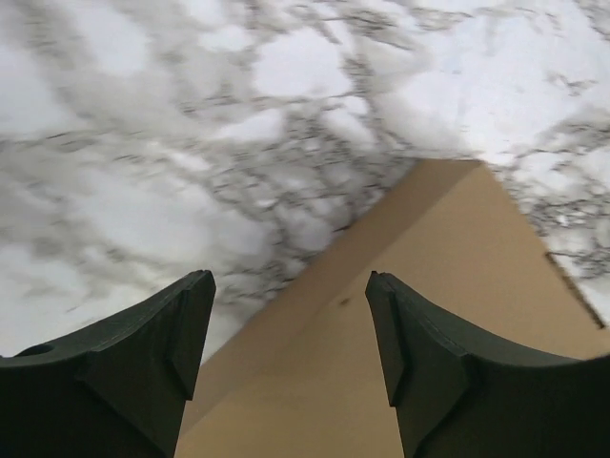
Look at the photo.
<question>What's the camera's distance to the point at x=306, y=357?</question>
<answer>181 mm from the camera.</answer>
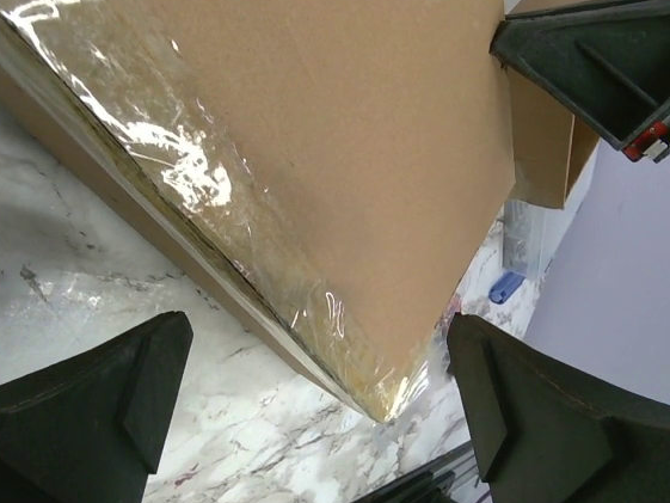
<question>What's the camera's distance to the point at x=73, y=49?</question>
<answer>85 mm from the camera.</answer>
